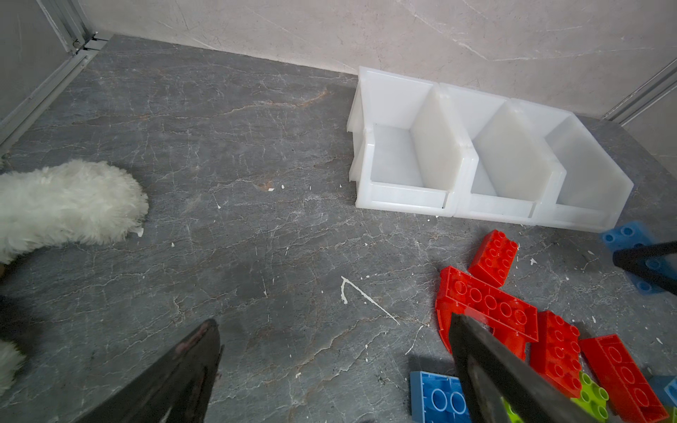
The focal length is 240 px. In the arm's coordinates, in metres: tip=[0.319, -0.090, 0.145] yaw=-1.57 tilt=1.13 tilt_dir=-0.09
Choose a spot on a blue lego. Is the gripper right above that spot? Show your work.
Blue lego: pixel (438, 400)
Going straight down, the gripper lands at: (307, 369)
Offset right in the picture: about 0.105 m
Offset up in the picture: about -0.020 m
Picture right, in the arm's axes = (cos(yaw), sin(yaw)) = (cos(-1.57), sin(-1.57)) = (0.001, -1.000)
Picture up, in the arm's axes = (-sin(yaw), cos(yaw)) = (1.000, 0.001)
Move = offset right * picture right + offset up * picture up = 0.105 * (0.001, -1.000) + (-0.020) * (1.000, 0.001) = (-0.020, -0.105) m
Target = tip + move = (0.319, -0.090) + (-0.020, -0.105) = (0.299, -0.195) m
Length of the move = sqrt((-0.020)^2 + (-0.105)^2) = 0.107 m
Lined up (within 0.02 m)? 0.107 >= 0.02, so no
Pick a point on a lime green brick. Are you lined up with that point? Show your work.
Lime green brick: pixel (593, 398)
Going straight down, the gripper lands at: (307, 369)
Offset right in the picture: about 0.271 m
Offset up in the picture: about -0.022 m
Picture right, in the arm's axes = (cos(yaw), sin(yaw)) = (cos(-1.57), sin(-1.57)) = (0.001, -1.000)
Picture up, in the arm's axes = (-sin(yaw), cos(yaw)) = (1.000, 0.001)
Move = offset right * picture right + offset up * picture up = 0.271 * (0.001, -1.000) + (-0.022) * (1.000, 0.001) = (-0.022, -0.271) m
Target = tip + move = (0.319, -0.090) + (-0.022, -0.271) = (0.297, -0.361) m
Length of the move = sqrt((-0.022)^2 + (-0.271)^2) = 0.272 m
Lined up (within 0.02 m)? 0.272 >= 0.02, so no
